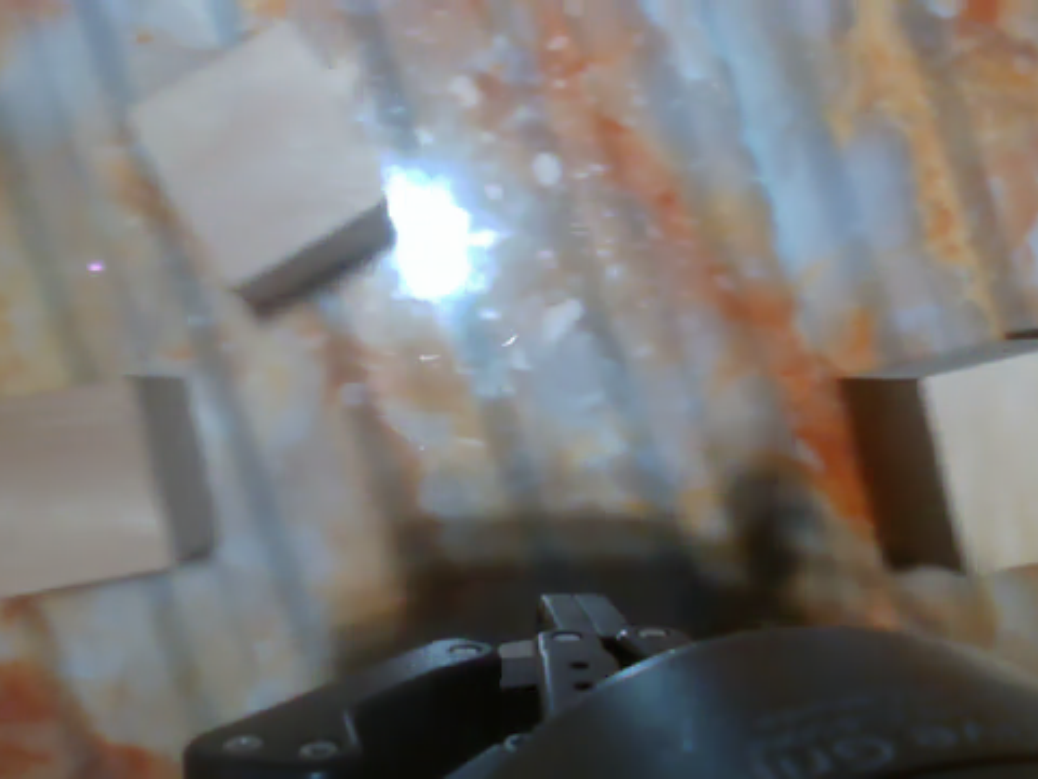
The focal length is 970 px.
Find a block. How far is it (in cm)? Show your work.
Location: (260, 152)
Endpoints: (184, 218), (354, 122)
Apparent span = √((354 − 184)² + (218 − 122)²) = 195 px
Actual span ≈ 5.7 cm
Depth = focal length × actual span / apparent span = 970 × 5.7 / 195 = 28.4 cm
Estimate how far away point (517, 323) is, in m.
0.35
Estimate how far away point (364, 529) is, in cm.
34.9
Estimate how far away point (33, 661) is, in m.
0.35
